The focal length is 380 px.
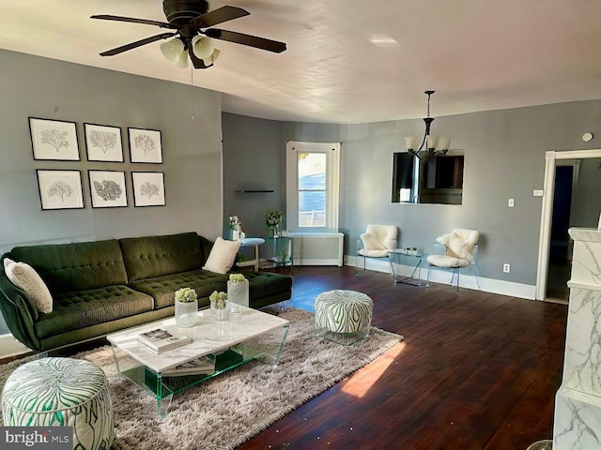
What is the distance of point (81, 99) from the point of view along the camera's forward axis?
12.1 ft

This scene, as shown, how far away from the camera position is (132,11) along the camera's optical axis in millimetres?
2496

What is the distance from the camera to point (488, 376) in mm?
3010

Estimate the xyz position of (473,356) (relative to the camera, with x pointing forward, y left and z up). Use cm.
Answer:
(335, -151, -115)

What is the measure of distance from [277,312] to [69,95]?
119 inches

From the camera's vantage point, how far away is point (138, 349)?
2545 mm

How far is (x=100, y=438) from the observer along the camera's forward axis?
6.32 ft

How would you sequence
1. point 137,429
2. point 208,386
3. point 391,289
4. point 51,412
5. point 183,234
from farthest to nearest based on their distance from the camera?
point 391,289
point 183,234
point 208,386
point 137,429
point 51,412

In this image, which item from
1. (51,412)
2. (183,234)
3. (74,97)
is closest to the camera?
(51,412)

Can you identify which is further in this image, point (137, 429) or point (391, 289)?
point (391, 289)

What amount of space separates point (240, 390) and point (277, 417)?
1.31ft

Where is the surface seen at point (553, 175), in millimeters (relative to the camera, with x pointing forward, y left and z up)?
(4914, -3241, 631)

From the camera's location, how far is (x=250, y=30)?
276 cm

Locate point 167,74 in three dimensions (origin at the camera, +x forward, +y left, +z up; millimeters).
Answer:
(4016, 1391, 1577)

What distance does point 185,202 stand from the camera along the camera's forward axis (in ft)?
15.1

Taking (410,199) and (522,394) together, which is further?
(410,199)

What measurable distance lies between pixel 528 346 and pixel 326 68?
322cm

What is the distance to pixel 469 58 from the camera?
3.19 meters

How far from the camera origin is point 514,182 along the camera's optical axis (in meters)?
5.25

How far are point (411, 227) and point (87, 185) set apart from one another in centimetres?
471

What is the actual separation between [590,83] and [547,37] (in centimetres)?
170

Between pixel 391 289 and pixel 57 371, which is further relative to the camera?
pixel 391 289

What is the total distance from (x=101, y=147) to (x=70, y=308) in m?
1.66
